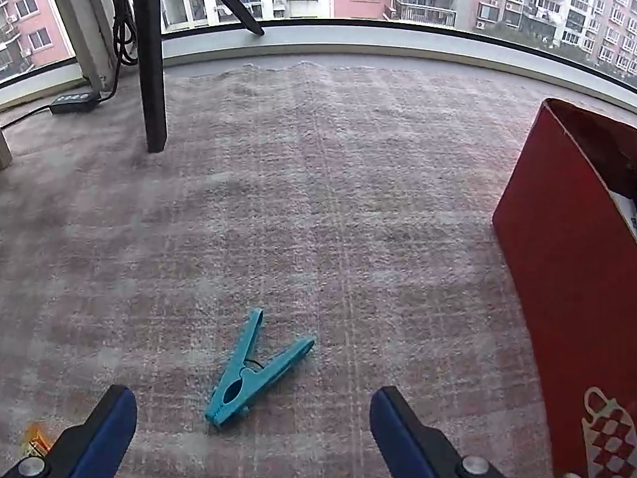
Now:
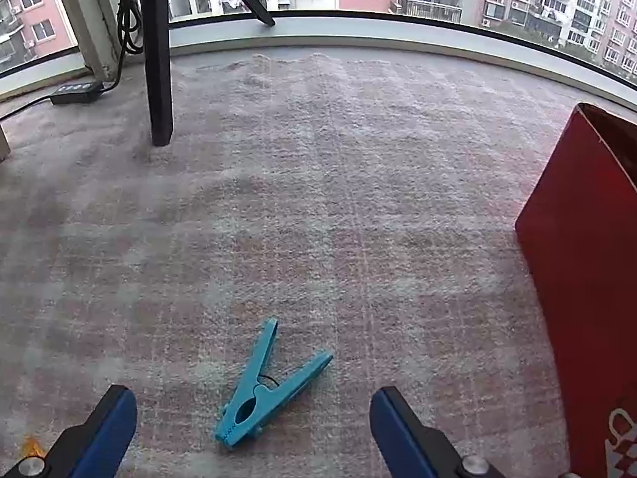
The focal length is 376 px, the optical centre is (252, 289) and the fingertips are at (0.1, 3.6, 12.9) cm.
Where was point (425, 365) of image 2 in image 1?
[403, 350]
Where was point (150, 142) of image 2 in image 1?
[145, 149]
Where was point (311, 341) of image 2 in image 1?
[294, 329]
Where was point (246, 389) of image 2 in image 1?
[233, 372]
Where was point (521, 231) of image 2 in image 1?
[498, 224]
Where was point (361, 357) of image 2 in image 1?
[341, 343]
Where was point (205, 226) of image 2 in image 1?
[197, 226]
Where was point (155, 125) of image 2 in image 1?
[150, 133]
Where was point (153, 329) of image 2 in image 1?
[149, 320]
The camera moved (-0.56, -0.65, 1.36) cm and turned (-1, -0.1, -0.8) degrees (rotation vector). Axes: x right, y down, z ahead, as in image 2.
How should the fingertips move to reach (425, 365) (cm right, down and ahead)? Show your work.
Match in image 1: (403, 350)
Lens distortion: too large to triangulate
Depth by eye ≈ 14.7 cm
Right of the camera ≈ 7.4 cm
Down from the camera ≈ 3.3 cm
Offset = (right, down, depth) − fingertips = (7.4, 3.3, 14.7) − (0.1, 3.6, 12.9) = (7.3, -0.3, 1.8) cm
Would closing now pinch that exact spot? no
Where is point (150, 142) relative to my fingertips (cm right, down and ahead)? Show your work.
Match in image 1: (145, 149)
Lens distortion: too large to triangulate
Depth by eye ≈ 24.4 cm
Right of the camera ≈ -7.2 cm
Down from the camera ≈ -10.4 cm
Offset = (right, down, depth) − fingertips = (-7.2, -10.4, 24.4) − (0.1, 3.6, 12.9) = (-7.3, -14.0, 11.5) cm
Would closing now pinch that exact spot? no
